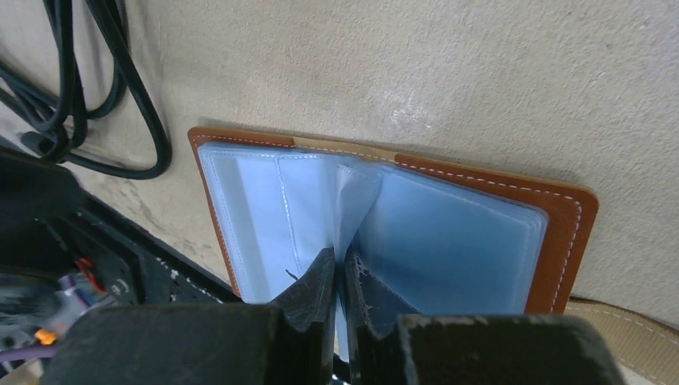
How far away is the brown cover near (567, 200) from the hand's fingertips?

Something like 8.6 centimeters.

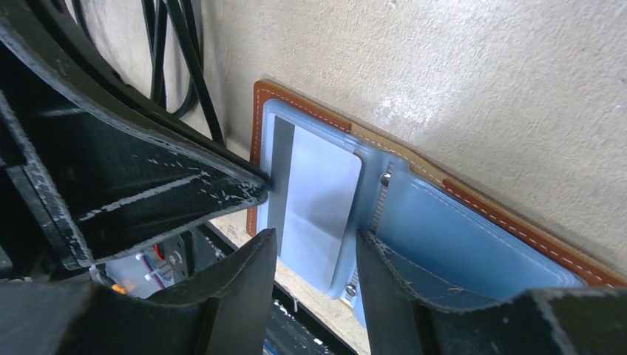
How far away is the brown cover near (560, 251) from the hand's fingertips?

Something like 9.1 centimeters.

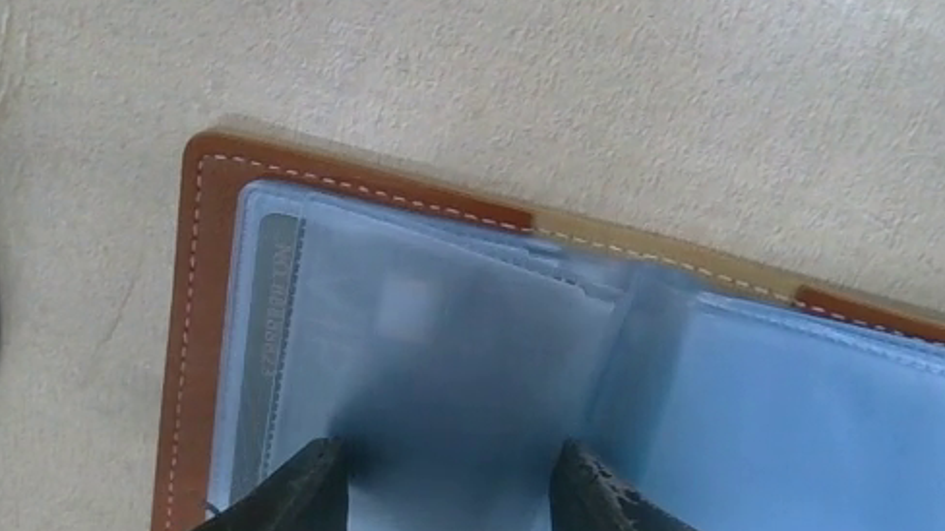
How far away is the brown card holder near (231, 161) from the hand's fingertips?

Something like 6.5 centimeters.

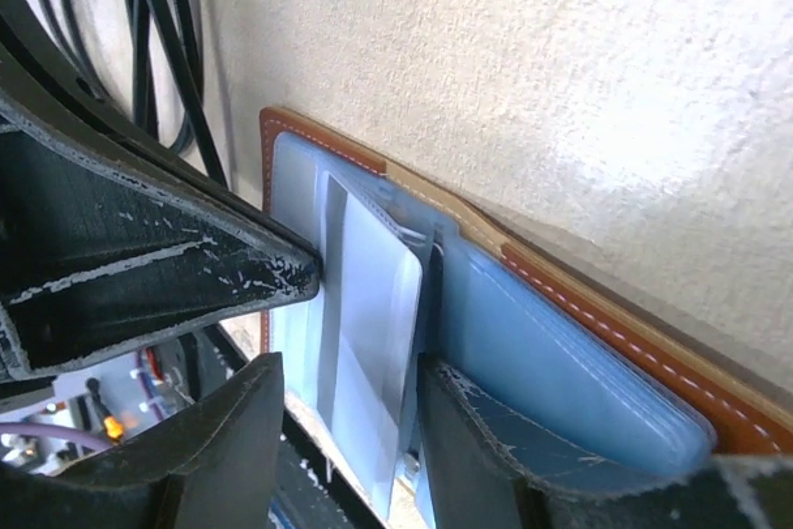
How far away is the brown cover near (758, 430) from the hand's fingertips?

Something like 8.9 centimeters.

